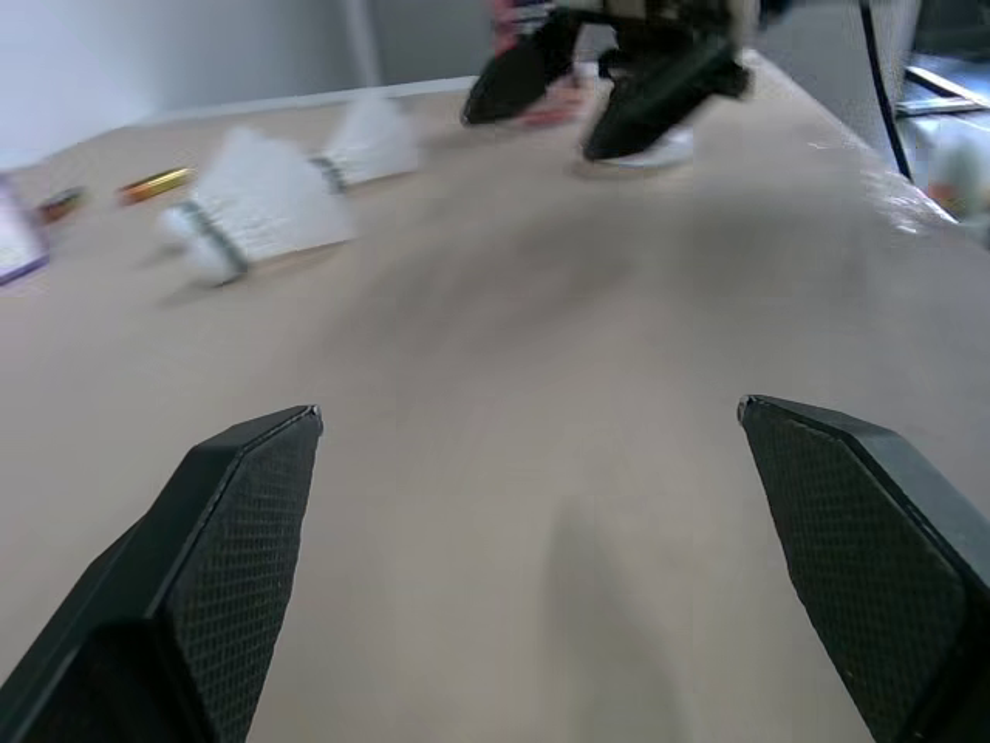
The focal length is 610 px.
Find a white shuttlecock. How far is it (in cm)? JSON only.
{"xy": [263, 205], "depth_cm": 30.9}
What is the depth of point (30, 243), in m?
0.37
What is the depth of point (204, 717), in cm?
6.1
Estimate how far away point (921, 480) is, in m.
0.07
